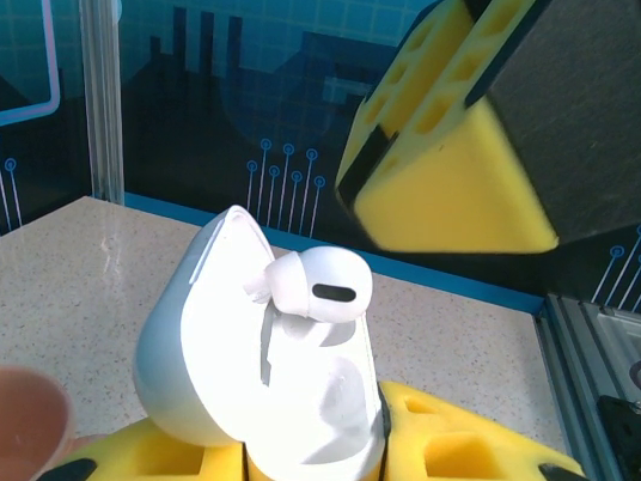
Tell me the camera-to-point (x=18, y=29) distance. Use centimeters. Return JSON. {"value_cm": 57.0}
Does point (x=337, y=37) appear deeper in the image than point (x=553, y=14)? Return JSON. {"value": true}
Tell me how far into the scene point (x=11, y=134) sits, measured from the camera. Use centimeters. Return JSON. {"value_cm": 59.7}
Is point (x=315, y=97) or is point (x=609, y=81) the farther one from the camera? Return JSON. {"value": "point (x=315, y=97)"}
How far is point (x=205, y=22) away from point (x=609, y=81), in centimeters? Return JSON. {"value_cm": 67.1}
